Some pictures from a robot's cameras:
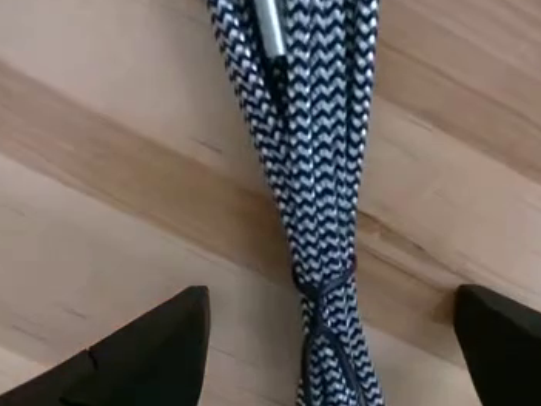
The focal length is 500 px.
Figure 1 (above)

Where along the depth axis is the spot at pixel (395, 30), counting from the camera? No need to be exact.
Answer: 92 millimeters
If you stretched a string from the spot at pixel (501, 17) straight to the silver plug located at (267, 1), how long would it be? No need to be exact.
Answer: 44 millimeters
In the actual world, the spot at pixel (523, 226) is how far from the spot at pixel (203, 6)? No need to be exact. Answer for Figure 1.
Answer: 77 millimeters
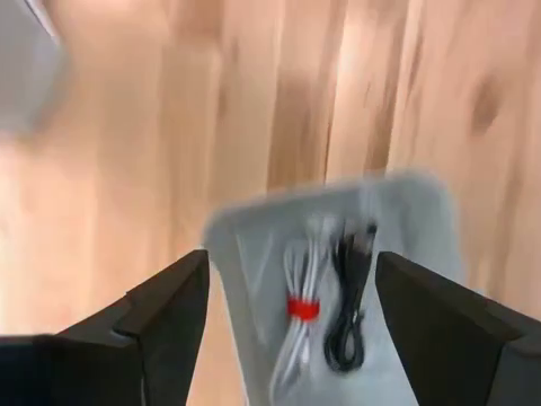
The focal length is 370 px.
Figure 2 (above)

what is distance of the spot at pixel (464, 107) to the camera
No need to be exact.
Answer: 270 millimeters
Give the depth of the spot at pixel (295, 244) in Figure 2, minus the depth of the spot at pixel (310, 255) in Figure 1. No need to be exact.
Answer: 195 millimeters
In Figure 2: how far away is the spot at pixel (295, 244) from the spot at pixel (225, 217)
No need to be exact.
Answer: 59 millimeters
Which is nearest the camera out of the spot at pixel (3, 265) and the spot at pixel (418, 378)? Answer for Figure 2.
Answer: the spot at pixel (418, 378)
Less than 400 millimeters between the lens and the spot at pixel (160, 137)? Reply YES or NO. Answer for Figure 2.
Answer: YES
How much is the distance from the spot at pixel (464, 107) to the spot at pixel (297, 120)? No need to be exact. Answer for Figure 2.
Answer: 124 millimeters
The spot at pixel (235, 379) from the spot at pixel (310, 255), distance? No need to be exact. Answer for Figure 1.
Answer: 41 millimeters
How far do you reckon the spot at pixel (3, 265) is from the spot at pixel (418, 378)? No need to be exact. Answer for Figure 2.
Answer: 343 millimeters
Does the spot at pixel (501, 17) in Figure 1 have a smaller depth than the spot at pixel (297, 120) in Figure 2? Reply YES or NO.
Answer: YES
